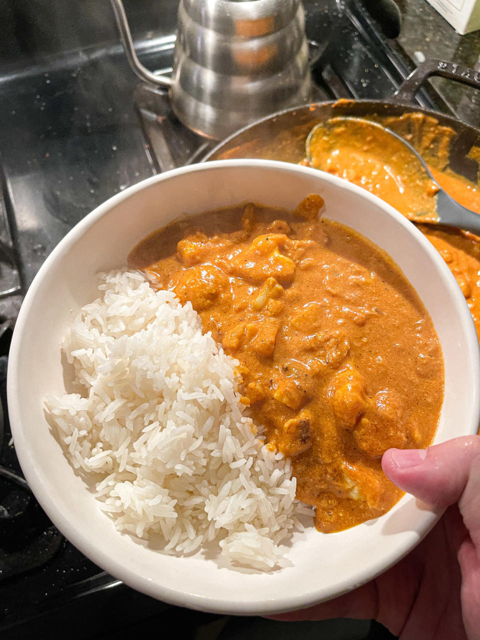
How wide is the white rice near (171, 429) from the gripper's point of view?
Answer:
74 mm.
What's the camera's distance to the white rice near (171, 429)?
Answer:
305 mm.
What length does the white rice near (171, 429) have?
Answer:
135 mm.
